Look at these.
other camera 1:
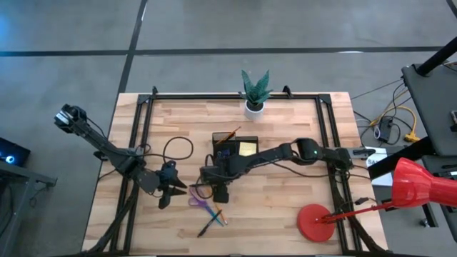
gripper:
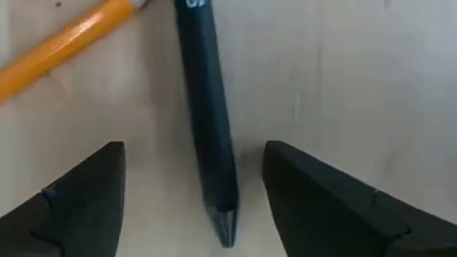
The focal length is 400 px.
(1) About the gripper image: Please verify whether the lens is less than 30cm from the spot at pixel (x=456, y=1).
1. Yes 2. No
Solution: 1
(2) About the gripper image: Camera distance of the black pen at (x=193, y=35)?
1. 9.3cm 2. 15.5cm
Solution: 1
